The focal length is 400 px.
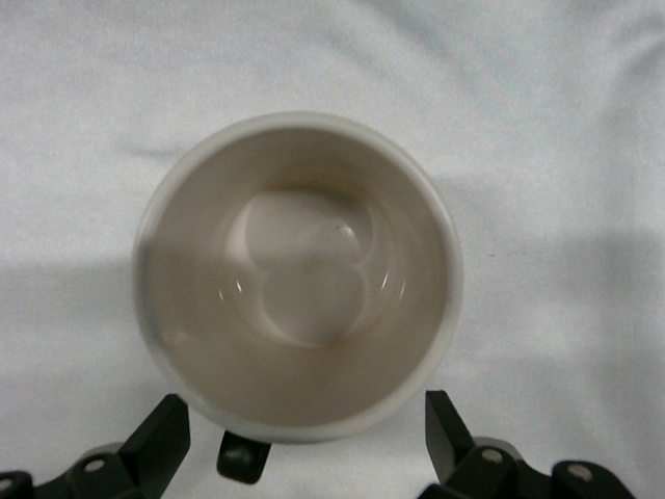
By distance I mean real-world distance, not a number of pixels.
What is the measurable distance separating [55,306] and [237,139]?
12.3cm

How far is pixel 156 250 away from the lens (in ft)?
0.43

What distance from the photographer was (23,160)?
195mm

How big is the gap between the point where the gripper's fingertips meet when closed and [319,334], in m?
0.04

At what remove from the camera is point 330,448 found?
0.20 meters

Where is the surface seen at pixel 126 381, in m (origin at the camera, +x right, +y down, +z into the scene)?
(-0.103, 0.064, 0.196)

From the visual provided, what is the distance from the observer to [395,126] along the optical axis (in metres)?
0.20

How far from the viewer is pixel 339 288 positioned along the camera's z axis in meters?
0.20

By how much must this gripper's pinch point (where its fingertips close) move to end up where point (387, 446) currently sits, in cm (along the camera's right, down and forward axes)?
(3.6, 3.5, 3.1)

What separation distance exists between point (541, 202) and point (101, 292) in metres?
0.22

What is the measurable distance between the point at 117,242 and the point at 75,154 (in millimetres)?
48

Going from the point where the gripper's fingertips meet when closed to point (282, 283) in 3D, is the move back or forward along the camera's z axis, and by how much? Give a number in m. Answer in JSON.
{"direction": "forward", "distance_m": 0.032}

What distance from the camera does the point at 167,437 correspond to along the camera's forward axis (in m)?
0.13

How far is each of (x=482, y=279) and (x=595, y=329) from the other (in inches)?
2.38

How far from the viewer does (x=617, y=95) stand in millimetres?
191

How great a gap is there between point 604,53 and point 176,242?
0.21 metres

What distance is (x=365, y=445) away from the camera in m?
0.20

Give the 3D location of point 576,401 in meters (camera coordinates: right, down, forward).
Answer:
(0.118, 0.073, 0.194)

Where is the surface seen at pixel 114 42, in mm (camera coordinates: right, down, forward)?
(-107, -102, 194)

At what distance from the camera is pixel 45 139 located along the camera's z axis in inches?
7.68

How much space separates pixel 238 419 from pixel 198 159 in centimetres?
10.9

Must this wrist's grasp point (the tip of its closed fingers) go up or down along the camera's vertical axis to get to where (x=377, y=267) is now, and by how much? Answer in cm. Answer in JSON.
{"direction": "up", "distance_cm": 5.2}
